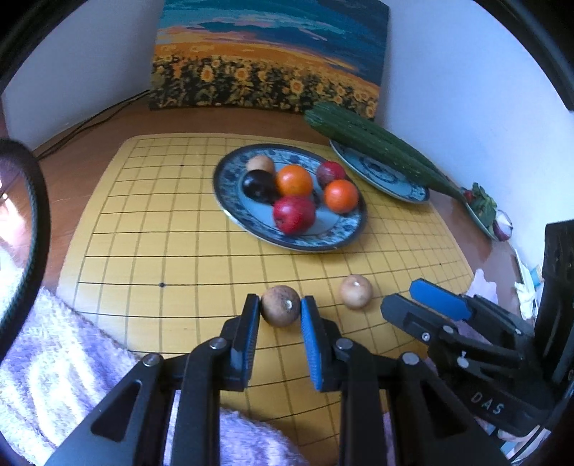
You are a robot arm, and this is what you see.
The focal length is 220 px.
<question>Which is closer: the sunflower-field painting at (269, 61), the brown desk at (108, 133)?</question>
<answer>It's the brown desk.</answer>
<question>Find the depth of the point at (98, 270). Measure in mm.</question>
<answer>Approximately 118 mm.</answer>
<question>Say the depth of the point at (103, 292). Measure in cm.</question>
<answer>The camera is 11.1 cm from the point at (103, 292).</answer>
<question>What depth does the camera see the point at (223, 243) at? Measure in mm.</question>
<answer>Roughly 160 mm from the viewpoint.</answer>
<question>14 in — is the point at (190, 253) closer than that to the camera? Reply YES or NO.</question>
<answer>YES</answer>
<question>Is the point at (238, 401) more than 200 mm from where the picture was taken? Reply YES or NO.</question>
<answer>NO</answer>
